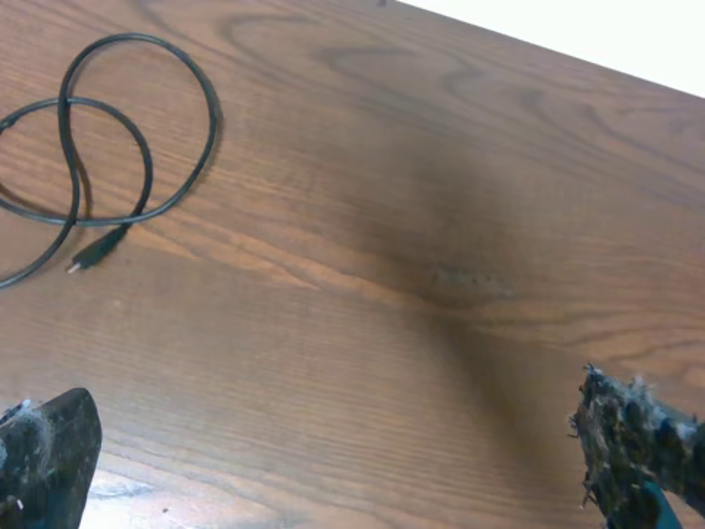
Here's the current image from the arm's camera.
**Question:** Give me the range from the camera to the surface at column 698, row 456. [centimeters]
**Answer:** 7.0 centimeters

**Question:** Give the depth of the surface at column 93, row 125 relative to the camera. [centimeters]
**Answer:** 42.3 centimeters

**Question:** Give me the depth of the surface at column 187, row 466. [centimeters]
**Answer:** 36.2 centimeters

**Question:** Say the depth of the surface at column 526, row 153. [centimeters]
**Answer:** 52.1 centimeters

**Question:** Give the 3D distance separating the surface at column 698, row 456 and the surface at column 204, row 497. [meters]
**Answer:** 0.365 meters

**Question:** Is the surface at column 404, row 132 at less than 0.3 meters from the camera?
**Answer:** No

